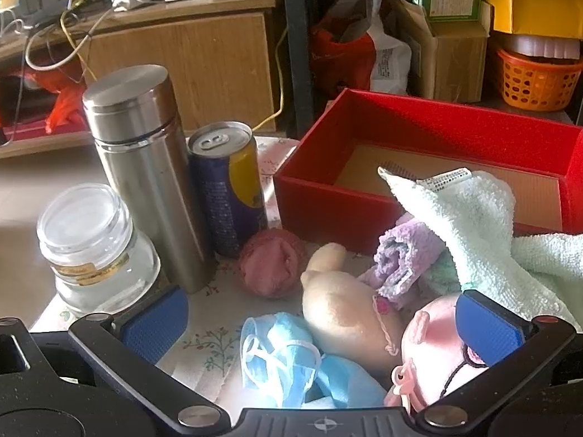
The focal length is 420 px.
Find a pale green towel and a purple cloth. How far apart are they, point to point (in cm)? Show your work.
Pale green towel: pixel (488, 245), depth ≈ 19.6 cm
Purple cloth: pixel (402, 259), depth ≈ 21.6 cm
Offset in the image plane ≈ 4.2 cm
Depth offset = 21.6 − 19.6 = 2.0 cm
Total distance = √(offset in the image plane² + depth offset²) = √(4.2² + 2.0²) = 4.7 cm
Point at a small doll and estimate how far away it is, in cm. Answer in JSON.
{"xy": [371, 323], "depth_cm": 22.8}
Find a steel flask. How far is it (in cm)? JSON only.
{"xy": [147, 172], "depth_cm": 26.3}
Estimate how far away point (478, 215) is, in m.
0.22
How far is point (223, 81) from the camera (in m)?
0.74
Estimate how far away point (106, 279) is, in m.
0.23
